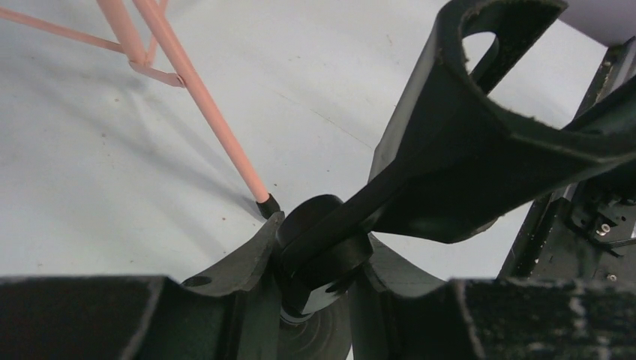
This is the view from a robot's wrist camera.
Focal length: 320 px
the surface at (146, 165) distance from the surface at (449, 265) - 0.34 metres
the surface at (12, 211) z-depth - 0.31 metres
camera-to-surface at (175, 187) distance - 0.34 metres
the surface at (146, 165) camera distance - 0.34 metres
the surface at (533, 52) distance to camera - 0.50 metres
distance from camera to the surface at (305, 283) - 0.10 metres
